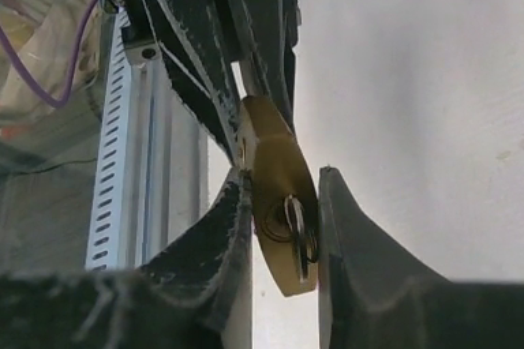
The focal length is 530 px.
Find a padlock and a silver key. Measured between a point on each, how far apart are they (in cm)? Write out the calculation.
Padlock: at (273, 161), depth ~ 13.2 cm
Silver key: at (296, 224), depth ~ 13.2 cm
Gap across the image ~ 1.7 cm
Depth gap = 13.2 - 13.2 = 0.0 cm
Total distance = sqrt(gap across the image**2 + depth gap**2) = sqrt(1.7**2 + 0.0**2) = 1.7 cm
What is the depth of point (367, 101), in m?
0.317
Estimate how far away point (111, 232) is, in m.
0.404
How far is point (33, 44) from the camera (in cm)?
83.1
